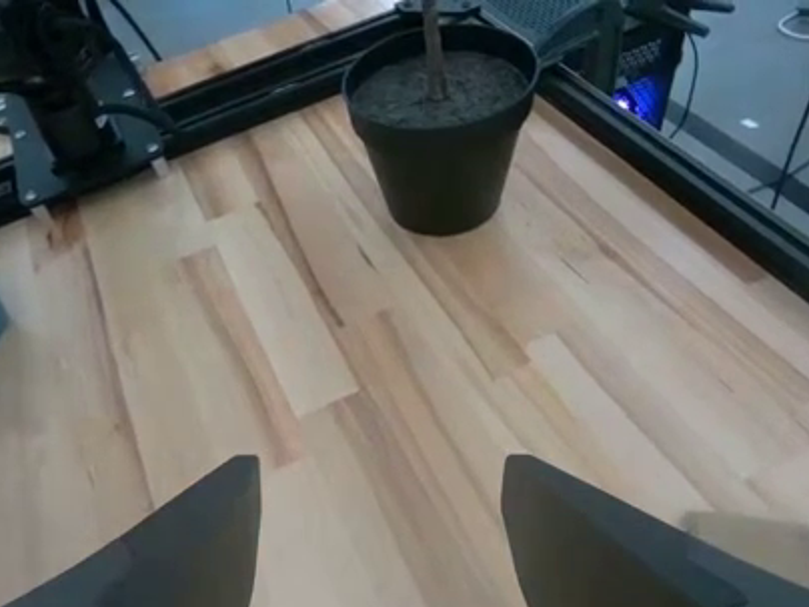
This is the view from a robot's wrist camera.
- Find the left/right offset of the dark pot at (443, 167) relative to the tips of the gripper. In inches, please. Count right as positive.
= 2.3
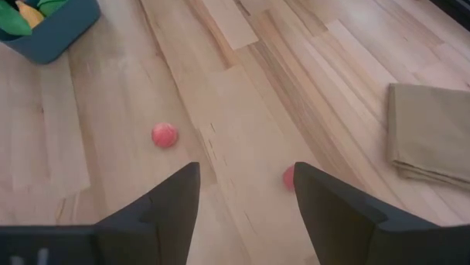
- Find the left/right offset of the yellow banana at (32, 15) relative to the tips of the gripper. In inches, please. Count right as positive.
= -11.7
